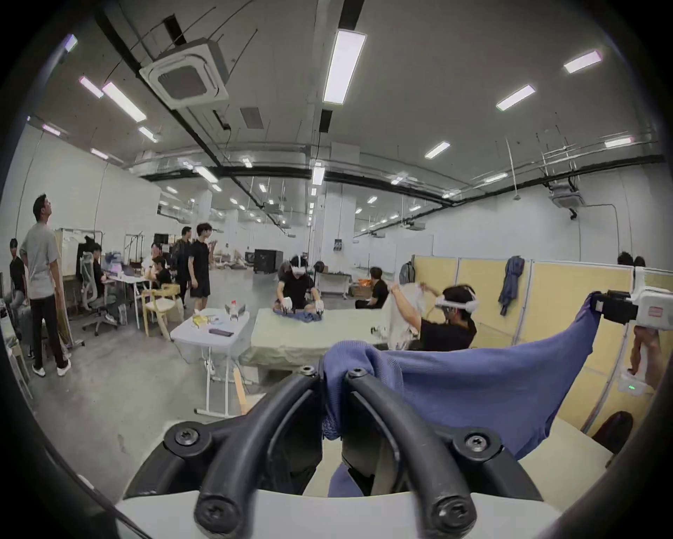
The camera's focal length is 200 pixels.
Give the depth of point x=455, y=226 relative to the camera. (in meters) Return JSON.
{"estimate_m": 8.12}
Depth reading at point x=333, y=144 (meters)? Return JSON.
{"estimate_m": 5.95}
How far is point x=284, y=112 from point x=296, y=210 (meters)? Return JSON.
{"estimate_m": 4.02}
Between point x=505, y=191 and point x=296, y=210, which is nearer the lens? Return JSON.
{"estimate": "point x=505, y=191"}
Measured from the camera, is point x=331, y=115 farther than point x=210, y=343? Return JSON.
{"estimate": true}
